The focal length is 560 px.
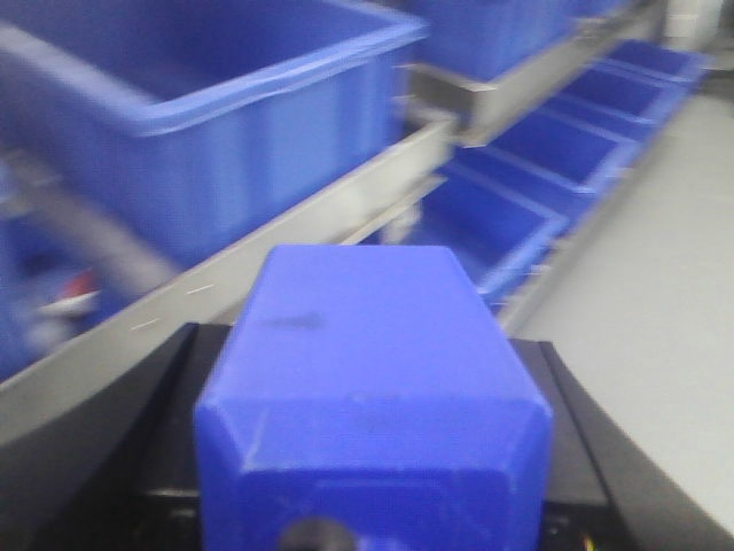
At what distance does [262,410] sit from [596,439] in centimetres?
5.2

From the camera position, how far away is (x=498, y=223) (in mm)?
1333

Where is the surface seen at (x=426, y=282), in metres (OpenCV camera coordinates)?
(0.014, 0.007, 0.110)

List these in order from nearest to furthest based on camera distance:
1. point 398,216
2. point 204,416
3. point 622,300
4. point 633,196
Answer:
point 204,416 < point 398,216 < point 622,300 < point 633,196

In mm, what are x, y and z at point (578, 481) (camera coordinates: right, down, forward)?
(31, 32, 78)

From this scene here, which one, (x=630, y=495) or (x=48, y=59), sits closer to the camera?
(x=630, y=495)

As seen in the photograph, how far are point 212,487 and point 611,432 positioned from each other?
0.06 meters

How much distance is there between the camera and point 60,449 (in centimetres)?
7.5

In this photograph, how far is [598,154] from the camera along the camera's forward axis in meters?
1.62

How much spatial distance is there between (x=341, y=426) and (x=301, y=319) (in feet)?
0.08

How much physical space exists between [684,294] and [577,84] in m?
0.86

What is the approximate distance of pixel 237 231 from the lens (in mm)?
564

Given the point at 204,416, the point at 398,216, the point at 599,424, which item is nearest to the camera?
the point at 204,416

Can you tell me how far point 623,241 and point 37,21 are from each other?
1725mm

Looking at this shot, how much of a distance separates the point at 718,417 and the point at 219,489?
1483 mm

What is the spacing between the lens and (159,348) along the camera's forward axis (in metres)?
0.11

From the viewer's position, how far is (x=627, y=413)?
1286 mm

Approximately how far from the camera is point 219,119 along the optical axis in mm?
489

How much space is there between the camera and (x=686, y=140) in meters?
2.40

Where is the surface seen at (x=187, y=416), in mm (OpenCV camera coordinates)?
(-27, 27, 93)

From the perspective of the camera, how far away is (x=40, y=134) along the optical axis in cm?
54.6

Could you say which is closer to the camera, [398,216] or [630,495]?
[630,495]

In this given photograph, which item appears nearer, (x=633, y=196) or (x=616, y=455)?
(x=616, y=455)
